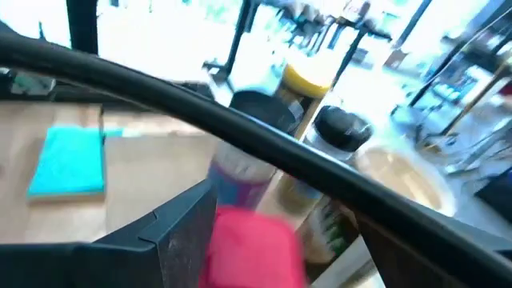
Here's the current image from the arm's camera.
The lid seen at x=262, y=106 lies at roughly 15 centimetres from the camera.
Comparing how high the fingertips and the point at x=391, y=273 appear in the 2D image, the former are higher.
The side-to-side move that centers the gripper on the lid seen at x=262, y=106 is 1 centimetre left.
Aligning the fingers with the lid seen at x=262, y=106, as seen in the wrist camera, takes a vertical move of 2 centimetres up.
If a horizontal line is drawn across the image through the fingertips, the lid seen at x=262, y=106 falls above it.
